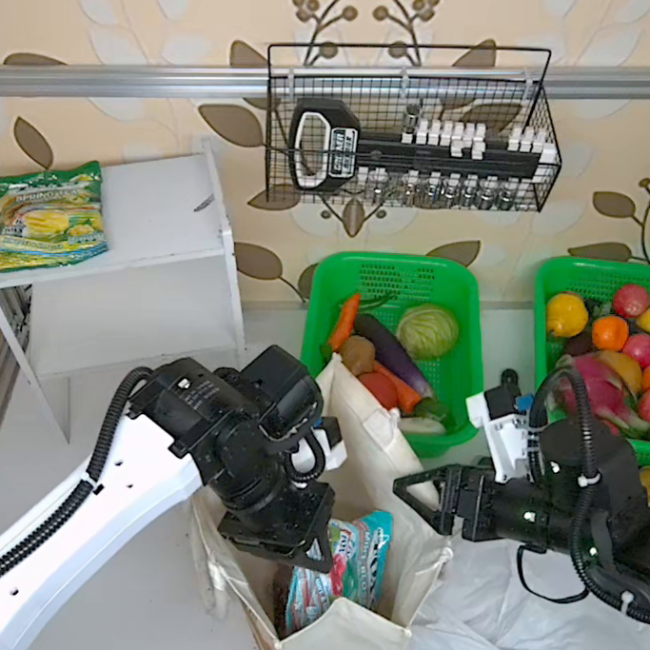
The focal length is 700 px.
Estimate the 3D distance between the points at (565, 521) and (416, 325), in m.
0.553
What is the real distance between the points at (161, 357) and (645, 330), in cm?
77.3
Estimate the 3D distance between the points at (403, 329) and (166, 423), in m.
0.677
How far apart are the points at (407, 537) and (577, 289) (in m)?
0.638
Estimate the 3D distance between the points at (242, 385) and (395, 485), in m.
0.218
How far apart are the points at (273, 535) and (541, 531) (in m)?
0.232
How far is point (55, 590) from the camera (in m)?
0.442
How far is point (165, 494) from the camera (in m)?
0.479
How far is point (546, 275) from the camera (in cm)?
116.4
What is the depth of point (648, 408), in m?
1.018
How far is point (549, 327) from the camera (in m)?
1.082
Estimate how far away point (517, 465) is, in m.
0.663
